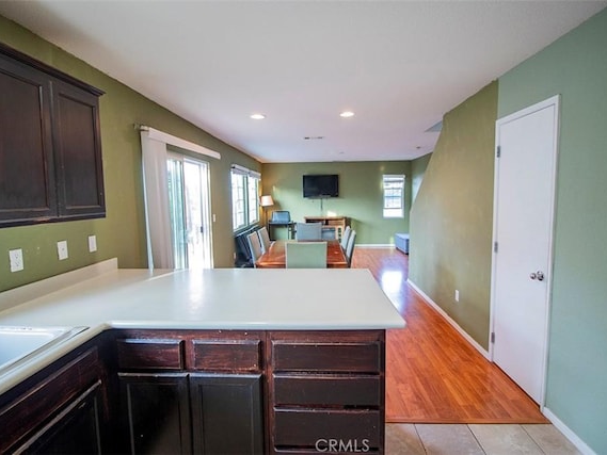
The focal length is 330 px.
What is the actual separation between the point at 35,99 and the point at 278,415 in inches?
67.2

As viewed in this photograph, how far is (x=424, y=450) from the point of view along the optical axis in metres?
1.82

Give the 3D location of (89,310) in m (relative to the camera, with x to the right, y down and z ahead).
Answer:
(-1.03, 0.40, 1.59)

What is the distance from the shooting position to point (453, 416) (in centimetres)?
208

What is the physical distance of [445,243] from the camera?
3.74 meters

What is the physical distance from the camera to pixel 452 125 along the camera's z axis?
348 cm

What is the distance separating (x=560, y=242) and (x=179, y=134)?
3542mm

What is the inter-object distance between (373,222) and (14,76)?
828 cm

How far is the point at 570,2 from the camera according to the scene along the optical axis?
61.1 inches

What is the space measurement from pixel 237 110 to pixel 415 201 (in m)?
2.88

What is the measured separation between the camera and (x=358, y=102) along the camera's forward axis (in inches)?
125

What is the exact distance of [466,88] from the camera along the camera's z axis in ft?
9.15

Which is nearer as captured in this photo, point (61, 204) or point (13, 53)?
point (13, 53)

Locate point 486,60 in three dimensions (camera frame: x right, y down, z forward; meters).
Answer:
(1.22, -1.11, 2.19)

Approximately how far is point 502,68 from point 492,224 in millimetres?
1167

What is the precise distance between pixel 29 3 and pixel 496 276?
132 inches

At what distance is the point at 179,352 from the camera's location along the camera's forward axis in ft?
4.87

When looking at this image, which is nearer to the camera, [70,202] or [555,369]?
[70,202]

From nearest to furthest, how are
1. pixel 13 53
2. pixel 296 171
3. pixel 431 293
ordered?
pixel 13 53 < pixel 431 293 < pixel 296 171

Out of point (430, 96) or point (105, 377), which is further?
point (430, 96)

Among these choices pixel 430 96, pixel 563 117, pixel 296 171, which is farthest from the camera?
pixel 296 171

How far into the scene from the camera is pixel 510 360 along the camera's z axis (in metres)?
2.48

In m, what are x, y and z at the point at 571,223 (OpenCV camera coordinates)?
(1.51, -0.02, 1.85)
